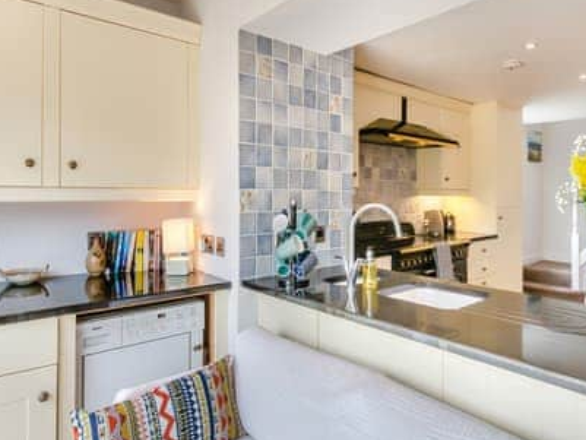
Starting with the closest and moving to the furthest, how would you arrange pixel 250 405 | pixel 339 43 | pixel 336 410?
1. pixel 336 410
2. pixel 250 405
3. pixel 339 43

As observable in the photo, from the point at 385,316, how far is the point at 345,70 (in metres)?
1.59

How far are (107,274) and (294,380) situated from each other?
53.0 inches

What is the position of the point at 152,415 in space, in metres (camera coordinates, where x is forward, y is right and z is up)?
(1.40, -0.43, -0.60)

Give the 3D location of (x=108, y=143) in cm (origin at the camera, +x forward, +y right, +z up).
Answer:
(206, -86, 37)

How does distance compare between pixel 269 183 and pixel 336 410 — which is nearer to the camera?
pixel 336 410

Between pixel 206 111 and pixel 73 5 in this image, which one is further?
pixel 206 111

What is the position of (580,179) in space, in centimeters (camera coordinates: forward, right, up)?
(103, 73, 10)

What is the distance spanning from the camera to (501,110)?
13.9 feet

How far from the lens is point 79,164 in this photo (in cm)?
199

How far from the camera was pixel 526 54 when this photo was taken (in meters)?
2.75

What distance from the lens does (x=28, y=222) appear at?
7.20ft

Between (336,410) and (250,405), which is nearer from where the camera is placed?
(336,410)

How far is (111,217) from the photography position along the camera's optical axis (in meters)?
2.40

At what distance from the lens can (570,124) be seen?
637cm

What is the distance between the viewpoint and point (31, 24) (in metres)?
1.83

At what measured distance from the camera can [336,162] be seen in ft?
8.03

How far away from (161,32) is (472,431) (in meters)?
2.15

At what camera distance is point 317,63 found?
234 cm

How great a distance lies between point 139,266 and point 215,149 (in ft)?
2.51

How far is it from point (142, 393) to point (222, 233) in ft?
2.99

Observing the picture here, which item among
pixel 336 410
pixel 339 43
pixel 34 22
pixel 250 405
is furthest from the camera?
pixel 339 43

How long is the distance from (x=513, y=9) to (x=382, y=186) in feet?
6.67
